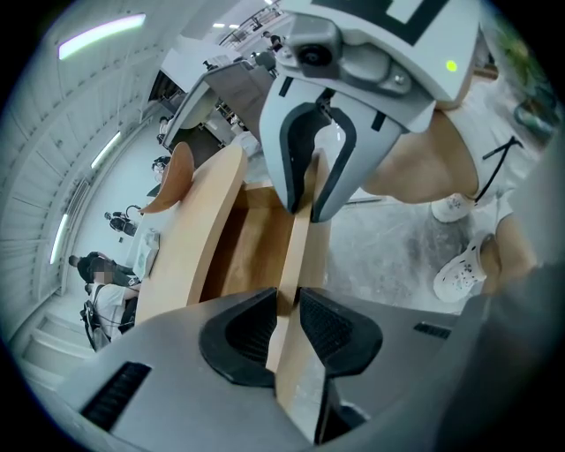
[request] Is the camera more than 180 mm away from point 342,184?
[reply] nope
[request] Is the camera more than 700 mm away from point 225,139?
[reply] yep
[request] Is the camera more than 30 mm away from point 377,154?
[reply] yep
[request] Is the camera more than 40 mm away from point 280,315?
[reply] yep
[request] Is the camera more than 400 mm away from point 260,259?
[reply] nope
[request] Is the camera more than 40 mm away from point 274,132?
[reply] yep
